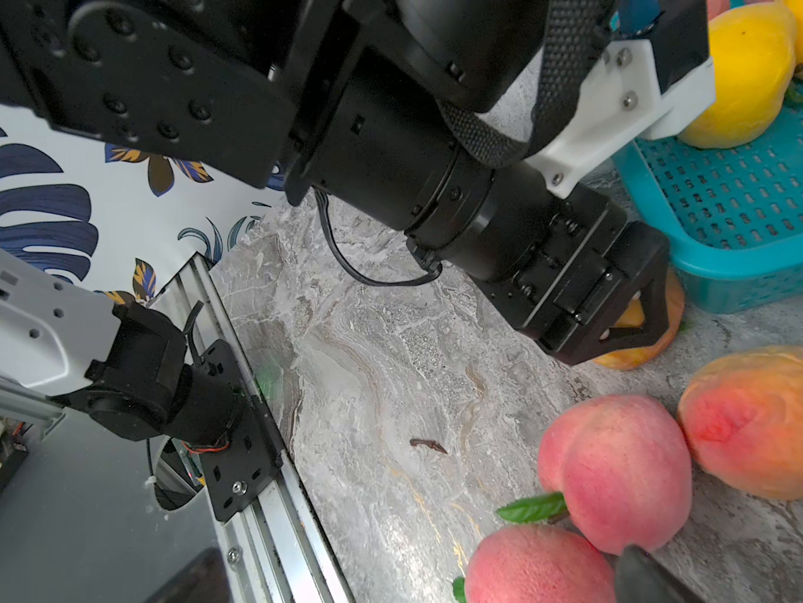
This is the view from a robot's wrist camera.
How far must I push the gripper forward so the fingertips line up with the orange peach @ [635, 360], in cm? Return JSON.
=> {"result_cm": 16.3}
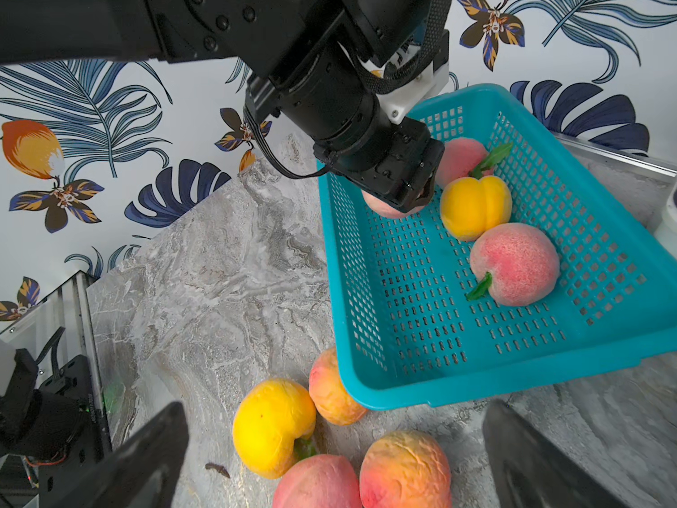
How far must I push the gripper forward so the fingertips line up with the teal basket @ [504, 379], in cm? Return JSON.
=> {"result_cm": 8.7}
